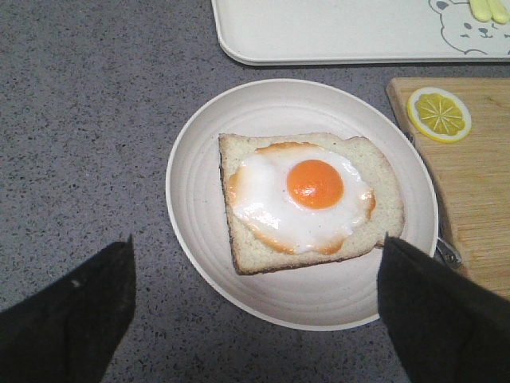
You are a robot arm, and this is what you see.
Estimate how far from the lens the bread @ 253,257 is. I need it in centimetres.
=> It's 26.1 centimetres away.
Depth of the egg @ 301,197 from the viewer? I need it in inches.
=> 10.9 inches or so.
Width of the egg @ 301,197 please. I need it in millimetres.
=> Maybe 89 millimetres.
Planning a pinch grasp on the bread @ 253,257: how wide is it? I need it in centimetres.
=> Just about 13.6 centimetres.
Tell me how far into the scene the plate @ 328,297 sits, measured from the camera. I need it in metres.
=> The depth is 0.268 metres.
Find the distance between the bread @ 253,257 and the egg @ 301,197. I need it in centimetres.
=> Looks like 5.4 centimetres.
